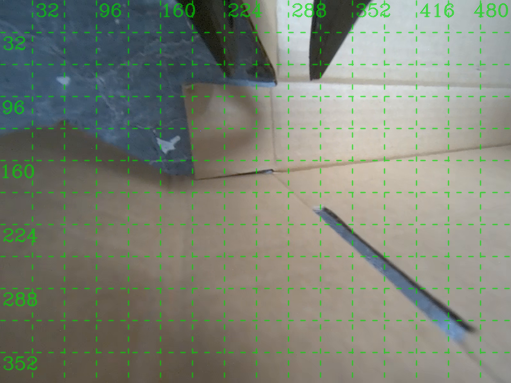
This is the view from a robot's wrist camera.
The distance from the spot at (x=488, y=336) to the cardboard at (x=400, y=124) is 13.9 cm.
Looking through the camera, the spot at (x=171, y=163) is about 11.9 cm away.
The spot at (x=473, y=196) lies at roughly 8.3 cm from the camera.
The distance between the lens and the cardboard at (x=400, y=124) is 14.1 cm.
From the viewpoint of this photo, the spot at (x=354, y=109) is 13.0 cm away.
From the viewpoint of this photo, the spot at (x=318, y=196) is 9.1 cm away.
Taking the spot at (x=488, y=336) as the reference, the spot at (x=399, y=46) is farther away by 10.0 cm.
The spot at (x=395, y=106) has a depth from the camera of 13.9 cm.
